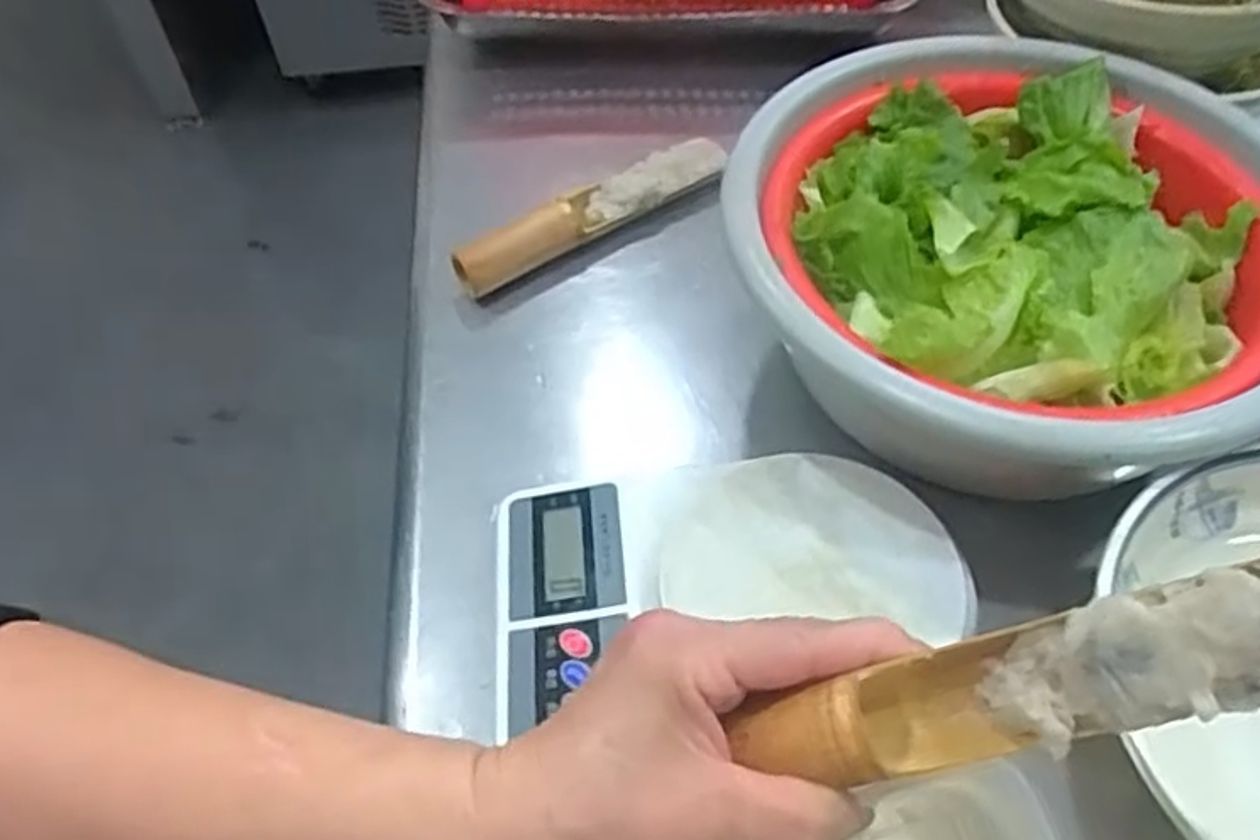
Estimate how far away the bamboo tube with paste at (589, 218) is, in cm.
64.3
